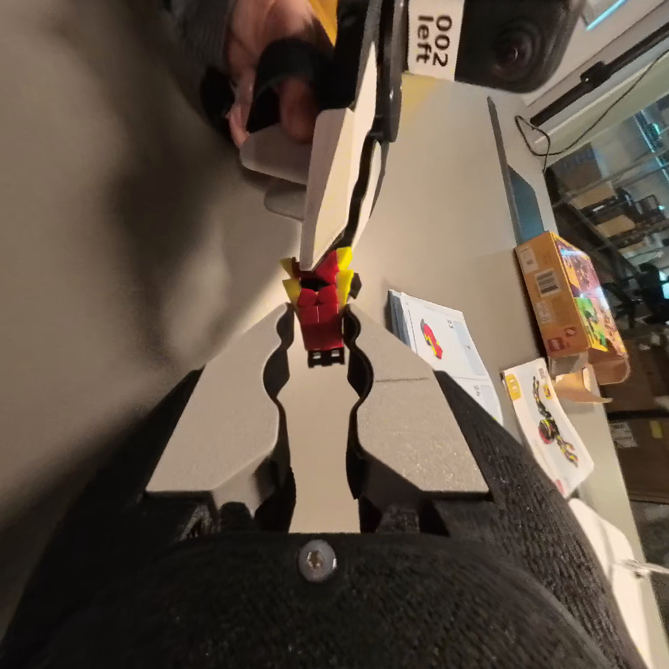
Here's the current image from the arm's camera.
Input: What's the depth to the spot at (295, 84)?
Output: roughly 13.9 cm
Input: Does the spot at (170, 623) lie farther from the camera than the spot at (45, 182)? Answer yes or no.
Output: no
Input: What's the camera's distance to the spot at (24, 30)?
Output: roughly 15.3 cm
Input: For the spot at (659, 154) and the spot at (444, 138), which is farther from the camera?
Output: the spot at (659, 154)
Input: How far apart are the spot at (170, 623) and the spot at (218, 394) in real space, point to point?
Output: roughly 4.9 cm
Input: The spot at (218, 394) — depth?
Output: roughly 8.5 cm
